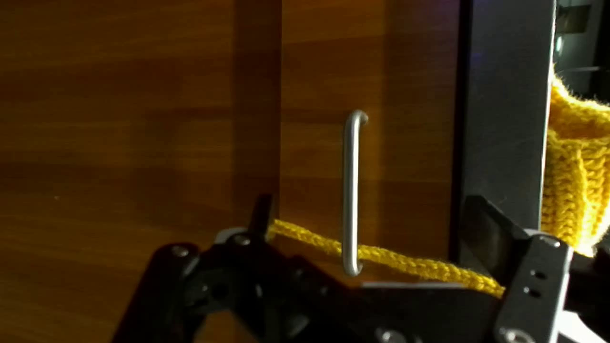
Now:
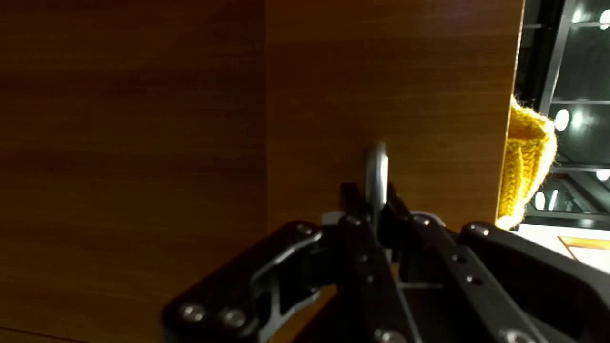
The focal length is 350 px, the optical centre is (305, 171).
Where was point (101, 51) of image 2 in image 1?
[44, 46]
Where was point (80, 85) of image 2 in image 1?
[22, 86]
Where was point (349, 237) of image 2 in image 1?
on the gripper
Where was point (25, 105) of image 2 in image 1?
out of view
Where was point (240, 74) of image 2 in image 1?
[186, 61]
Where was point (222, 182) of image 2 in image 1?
[164, 201]
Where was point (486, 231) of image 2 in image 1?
on the gripper
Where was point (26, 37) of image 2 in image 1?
out of view
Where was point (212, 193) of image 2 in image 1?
[152, 215]
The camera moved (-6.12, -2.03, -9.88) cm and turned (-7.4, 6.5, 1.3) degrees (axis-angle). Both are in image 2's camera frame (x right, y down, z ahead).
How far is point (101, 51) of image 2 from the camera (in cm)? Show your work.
Same point in image 1: (44, 46)
Lens distortion: small
With the camera's turn undone = (44, 46) rotated by (7.4, -6.5, -1.3) degrees = (-47, -17)
Disparity in x = -47 - 101 = -148 px
Pixels from centre = -47 - 305 = -352 px
Depth = (focal length · move right - pixels from centre · move ahead) / disparity = (350 · (-6.12) - (-352) · (-9.88)) / (-148) = (-2142 - 3477.76) / (-148) = -5619.76 / (-148) = 38.0 cm
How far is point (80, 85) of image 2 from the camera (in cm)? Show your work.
Same point in image 1: (22, 86)
Lens distortion: small
With the camera's turn undone = (22, 86) rotated by (7.4, -6.5, -1.3) degrees = (-68, 32)
Disparity in x = -68 - 80 = -148 px
Pixels from centre = -68 - 305 = -373 px
Depth = (focal length · move right - pixels from centre · move ahead) / disparity = (350 · (-6.12) - (-373) · (-9.88)) / (-148) = (-2142 - 3685.24) / (-148) = -5827.24 / (-148) = 39.4 cm
